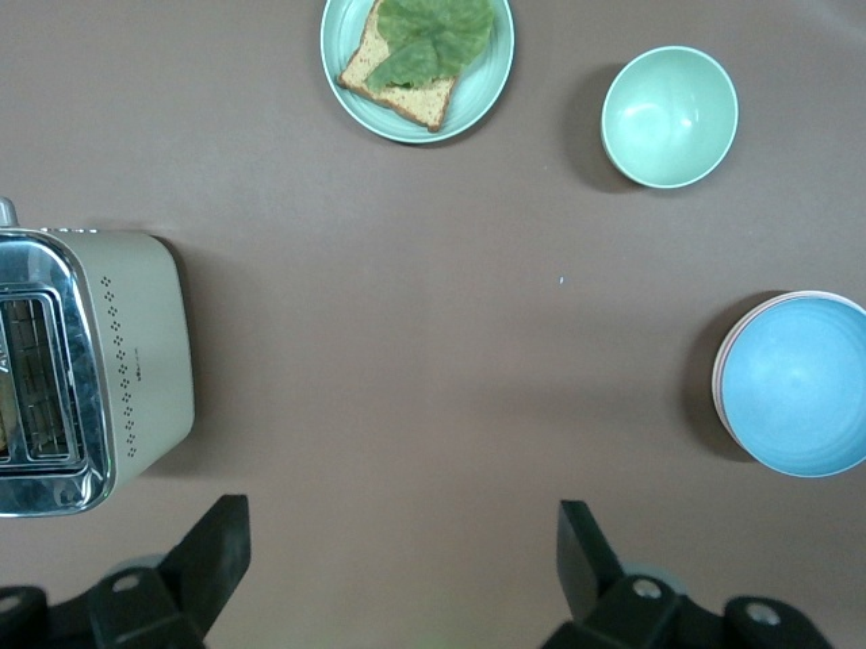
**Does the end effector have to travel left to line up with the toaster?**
Yes

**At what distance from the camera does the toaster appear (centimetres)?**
43.8 centimetres

